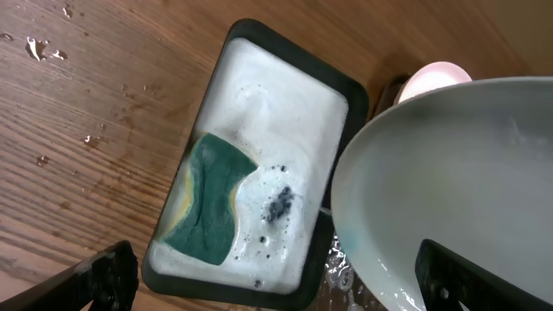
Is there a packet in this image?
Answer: no
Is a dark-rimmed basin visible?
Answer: yes
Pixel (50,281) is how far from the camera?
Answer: ~6.6 centimetres
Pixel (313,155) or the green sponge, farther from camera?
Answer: pixel (313,155)
